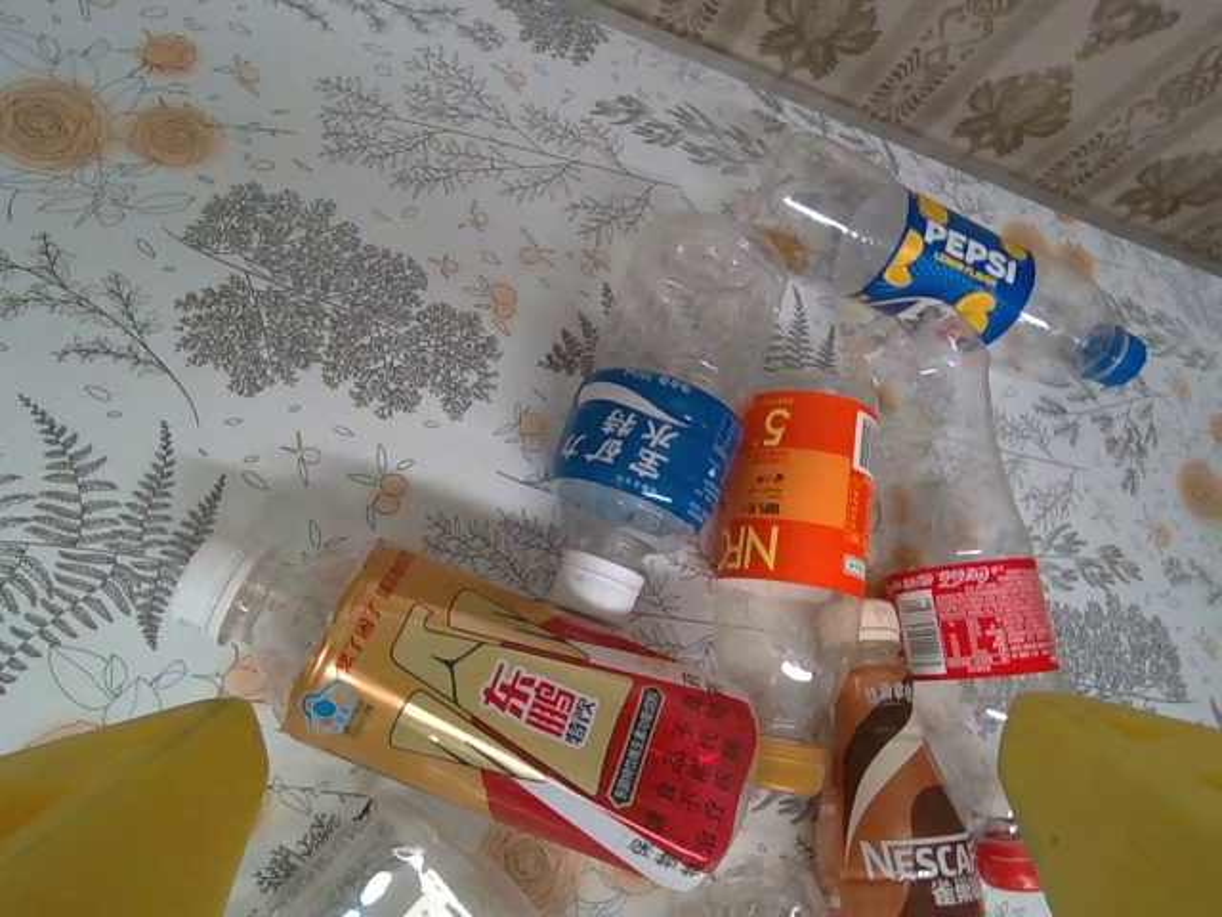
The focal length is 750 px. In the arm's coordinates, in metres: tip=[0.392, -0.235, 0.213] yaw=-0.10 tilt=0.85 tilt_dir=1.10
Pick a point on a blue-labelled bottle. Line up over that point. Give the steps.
Blue-labelled bottle: at (652, 434)
Spot straight below the gripper: (456, 722)
Offset right in the image ≈ 0.063 m
Offset up in the image ≈ 0.094 m
Image right, in the arm's axes = (cos(yaw), sin(yaw)) = (cos(-0.10), sin(-0.10)) = (0.995, -0.100)
Image up, in the arm's axes = (-sin(yaw), cos(yaw)) = (0.100, 0.995)
Move = offset right · image right + offset up · image up = 0.063 · (0.995, -0.100) + 0.094 · (0.100, 0.995) = (0.072, 0.087) m
Target = tip + move = (0.392, -0.235) + (0.072, 0.087) = (0.464, -0.148) m
Distance to move = √(0.072² + 0.087²) = 0.113 m
Already lined up (within 0.02 m)? 0.113 ≥ 0.02, so no
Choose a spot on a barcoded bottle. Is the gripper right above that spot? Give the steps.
Barcoded bottle: at (951, 564)
Spot straight below the gripper: (456, 722)
Offset right in the image ≈ 0.199 m
Offset up in the image ≈ 0.057 m
Image right, in the arm's axes = (cos(yaw), sin(yaw)) = (cos(-0.10), sin(-0.10)) = (0.995, -0.100)
Image up, in the arm's axes = (-sin(yaw), cos(yaw)) = (0.100, 0.995)
Move = offset right · image right + offset up · image up = 0.199 · (0.995, -0.100) + 0.057 · (0.100, 0.995) = (0.204, 0.037) m
Target = tip + move = (0.392, -0.235) + (0.204, 0.037) = (0.596, -0.198) m
Distance to move = √(0.204² + 0.037²) = 0.207 m
Lined up (within 0.02 m)? 0.207 ≥ 0.02, so no
